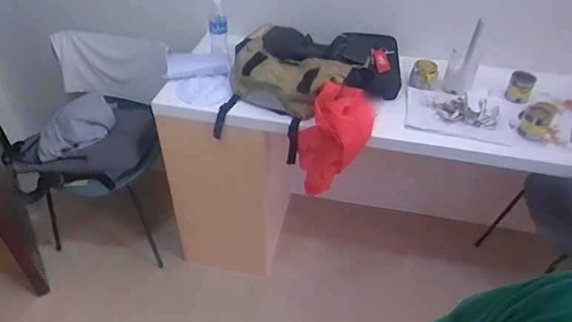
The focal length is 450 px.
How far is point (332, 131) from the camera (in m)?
1.27
